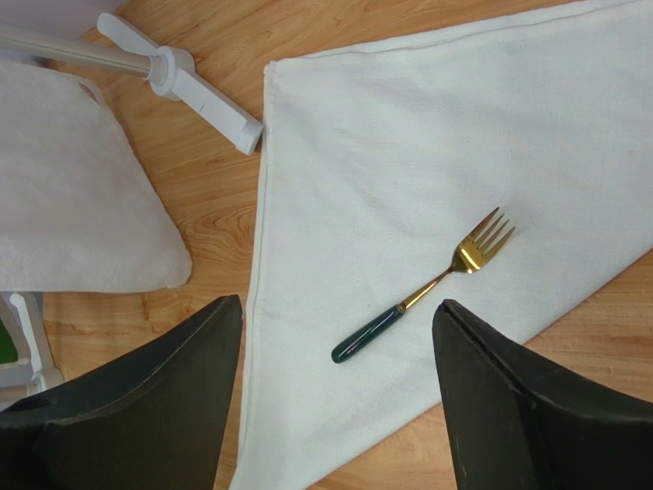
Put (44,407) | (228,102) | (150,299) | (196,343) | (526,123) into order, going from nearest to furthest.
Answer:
1. (44,407)
2. (196,343)
3. (526,123)
4. (228,102)
5. (150,299)

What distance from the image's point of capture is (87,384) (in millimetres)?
84

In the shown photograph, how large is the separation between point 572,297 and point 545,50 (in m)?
0.164

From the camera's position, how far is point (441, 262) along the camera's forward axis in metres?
0.374

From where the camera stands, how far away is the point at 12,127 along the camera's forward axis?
54.3 cm

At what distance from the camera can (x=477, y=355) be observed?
0.318 feet

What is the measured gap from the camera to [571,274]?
0.315 meters

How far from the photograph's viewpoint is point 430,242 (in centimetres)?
38.0

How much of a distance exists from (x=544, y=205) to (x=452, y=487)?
0.214 metres

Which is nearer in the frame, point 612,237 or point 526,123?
point 612,237

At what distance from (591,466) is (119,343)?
2.322 feet

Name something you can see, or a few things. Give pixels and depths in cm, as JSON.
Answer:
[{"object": "napkin", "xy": [546, 133], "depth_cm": 32.6}]

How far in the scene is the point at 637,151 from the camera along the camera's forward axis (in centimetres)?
29.2

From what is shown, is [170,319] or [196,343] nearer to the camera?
[196,343]

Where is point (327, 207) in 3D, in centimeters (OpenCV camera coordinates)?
(0.1, -3.3, 44.7)

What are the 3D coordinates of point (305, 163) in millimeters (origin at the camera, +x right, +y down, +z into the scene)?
(-19, -75, 465)

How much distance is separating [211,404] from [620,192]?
0.283 metres

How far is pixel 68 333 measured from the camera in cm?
77.9
